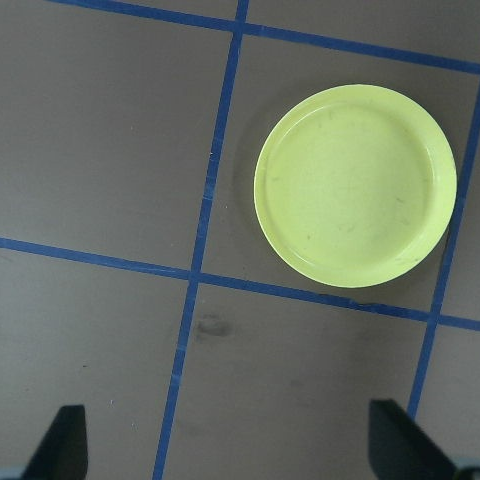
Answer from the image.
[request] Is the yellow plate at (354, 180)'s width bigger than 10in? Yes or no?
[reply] No
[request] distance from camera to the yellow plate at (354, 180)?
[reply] 433mm
